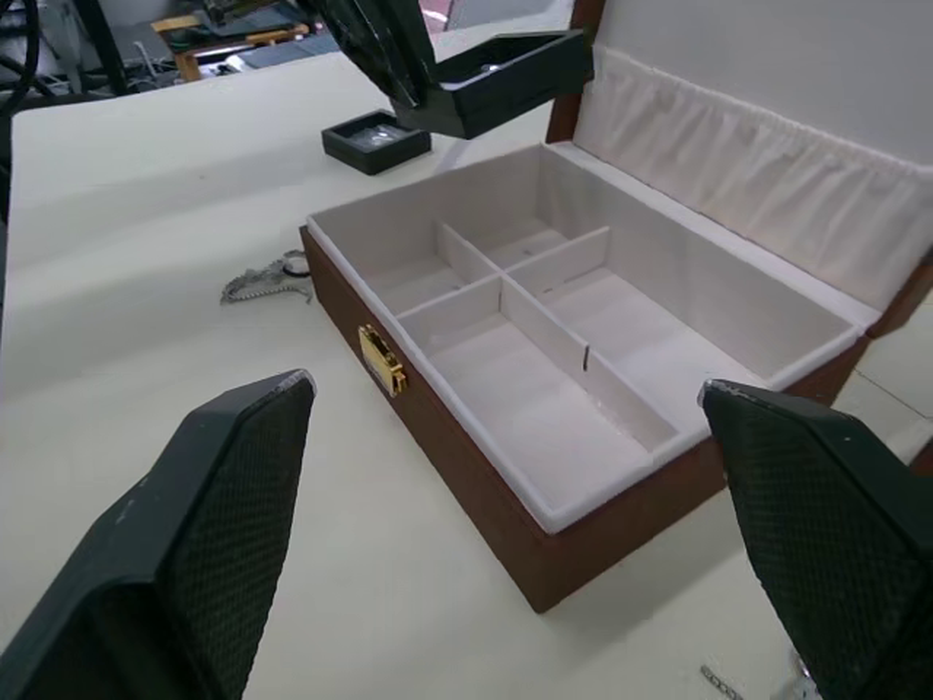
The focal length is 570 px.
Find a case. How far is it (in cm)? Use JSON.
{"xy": [652, 241], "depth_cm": 30.7}
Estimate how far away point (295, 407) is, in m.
0.092
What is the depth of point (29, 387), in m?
0.299
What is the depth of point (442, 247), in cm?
35.1
